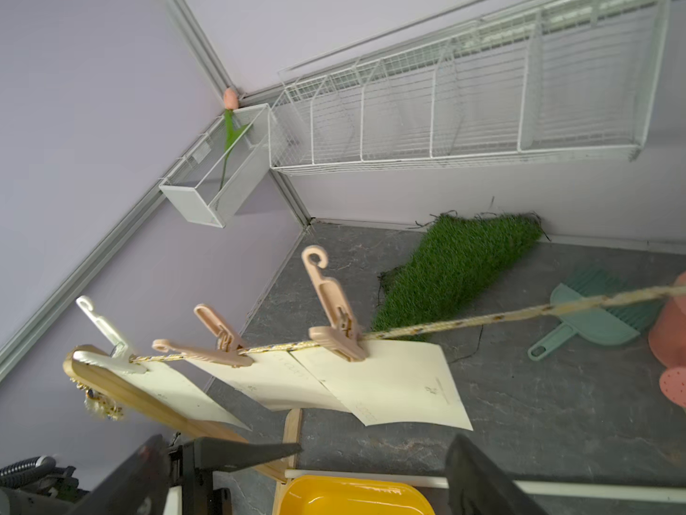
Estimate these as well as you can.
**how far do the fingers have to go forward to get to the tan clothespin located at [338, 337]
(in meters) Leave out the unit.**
0.08

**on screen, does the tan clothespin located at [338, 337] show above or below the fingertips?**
above

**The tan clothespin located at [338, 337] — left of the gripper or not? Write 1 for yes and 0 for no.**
0

